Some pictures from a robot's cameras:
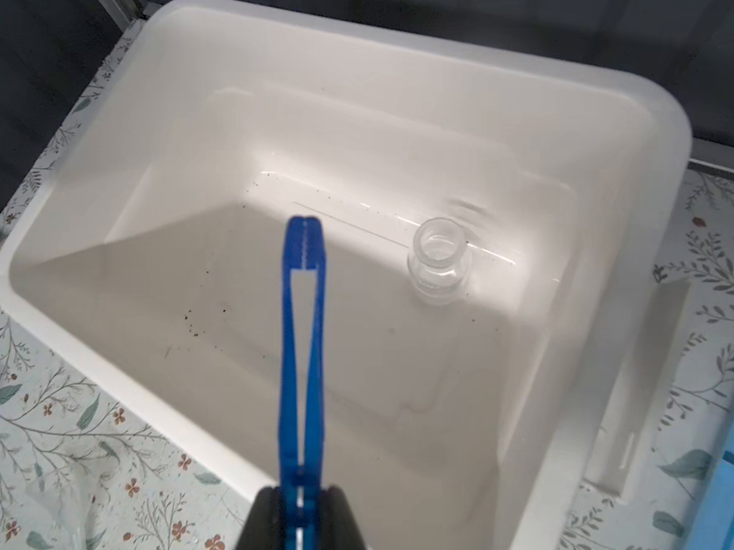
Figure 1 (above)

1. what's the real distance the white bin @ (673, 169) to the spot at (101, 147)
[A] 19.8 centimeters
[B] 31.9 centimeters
B
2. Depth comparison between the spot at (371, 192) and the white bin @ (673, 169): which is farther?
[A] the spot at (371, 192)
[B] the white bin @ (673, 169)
A
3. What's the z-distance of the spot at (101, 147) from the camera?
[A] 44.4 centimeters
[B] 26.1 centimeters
B
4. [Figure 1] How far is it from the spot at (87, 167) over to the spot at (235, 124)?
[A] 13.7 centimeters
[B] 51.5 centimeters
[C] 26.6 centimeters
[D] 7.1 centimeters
A
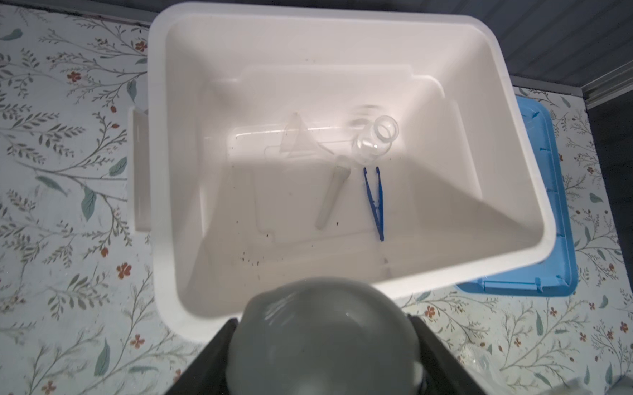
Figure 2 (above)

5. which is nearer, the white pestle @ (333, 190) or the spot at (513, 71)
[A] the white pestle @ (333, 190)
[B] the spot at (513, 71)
A
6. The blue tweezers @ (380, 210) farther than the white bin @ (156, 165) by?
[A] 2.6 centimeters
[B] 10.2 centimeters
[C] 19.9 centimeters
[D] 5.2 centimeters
C
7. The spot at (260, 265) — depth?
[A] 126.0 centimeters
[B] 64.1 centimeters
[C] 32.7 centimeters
C
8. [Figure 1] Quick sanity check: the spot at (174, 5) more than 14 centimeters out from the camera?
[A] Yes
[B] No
A
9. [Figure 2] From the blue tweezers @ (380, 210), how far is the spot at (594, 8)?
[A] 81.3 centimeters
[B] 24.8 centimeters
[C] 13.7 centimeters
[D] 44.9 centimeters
D
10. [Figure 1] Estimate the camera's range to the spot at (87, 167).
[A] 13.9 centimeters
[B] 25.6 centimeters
B
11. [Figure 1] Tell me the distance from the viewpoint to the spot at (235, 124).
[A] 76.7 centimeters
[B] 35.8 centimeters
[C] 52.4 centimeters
B
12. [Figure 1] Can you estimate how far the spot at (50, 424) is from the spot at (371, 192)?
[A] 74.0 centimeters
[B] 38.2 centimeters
B
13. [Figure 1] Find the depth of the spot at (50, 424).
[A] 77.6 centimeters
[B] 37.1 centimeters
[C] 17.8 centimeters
B
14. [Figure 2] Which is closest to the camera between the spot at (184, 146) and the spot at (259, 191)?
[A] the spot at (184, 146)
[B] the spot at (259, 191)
A
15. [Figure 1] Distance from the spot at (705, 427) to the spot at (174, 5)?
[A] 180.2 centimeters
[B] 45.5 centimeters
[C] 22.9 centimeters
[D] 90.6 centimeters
B
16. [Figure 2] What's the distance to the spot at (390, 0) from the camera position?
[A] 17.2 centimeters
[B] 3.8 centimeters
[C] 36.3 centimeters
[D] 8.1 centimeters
C
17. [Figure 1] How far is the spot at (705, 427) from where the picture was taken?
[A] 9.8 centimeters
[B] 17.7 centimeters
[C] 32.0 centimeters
C
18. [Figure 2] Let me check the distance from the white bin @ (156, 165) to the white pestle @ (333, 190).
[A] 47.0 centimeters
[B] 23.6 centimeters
B
